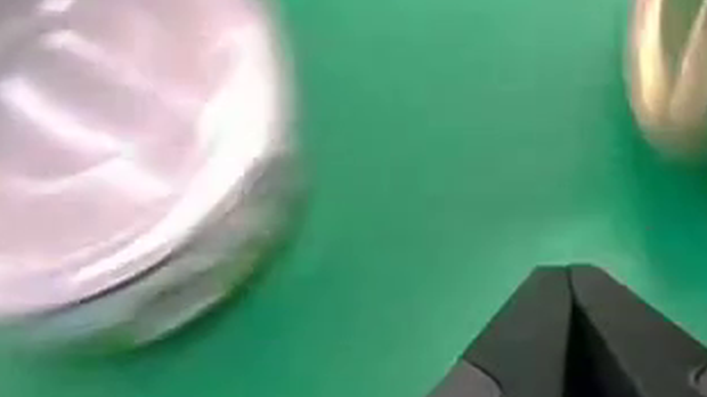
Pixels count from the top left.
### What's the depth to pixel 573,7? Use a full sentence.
Measured from the camera, pixel 573,7 is 18.1 centimetres away.

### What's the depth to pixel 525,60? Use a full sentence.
Measured from the camera, pixel 525,60 is 17.5 centimetres away.

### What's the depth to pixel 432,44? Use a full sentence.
Measured from the camera, pixel 432,44 is 18.0 centimetres away.

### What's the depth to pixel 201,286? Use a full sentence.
Measured from the camera, pixel 201,286 is 14.2 centimetres away.

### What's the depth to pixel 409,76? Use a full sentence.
Measured from the camera, pixel 409,76 is 17.6 centimetres away.

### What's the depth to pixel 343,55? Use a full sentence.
Measured from the camera, pixel 343,55 is 18.1 centimetres away.

